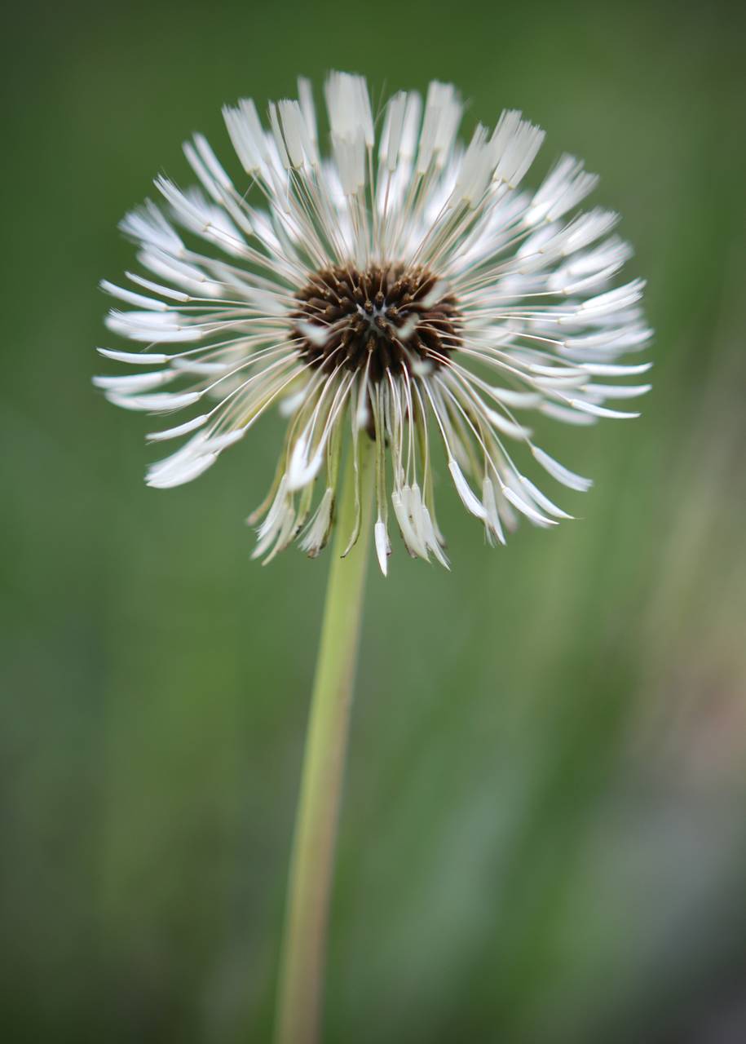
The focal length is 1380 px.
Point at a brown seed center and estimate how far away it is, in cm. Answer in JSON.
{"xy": [375, 320], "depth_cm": 9.5}
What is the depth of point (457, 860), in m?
0.124
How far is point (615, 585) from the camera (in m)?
0.127
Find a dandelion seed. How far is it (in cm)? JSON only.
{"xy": [376, 311], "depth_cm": 9.6}
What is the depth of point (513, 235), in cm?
10.5
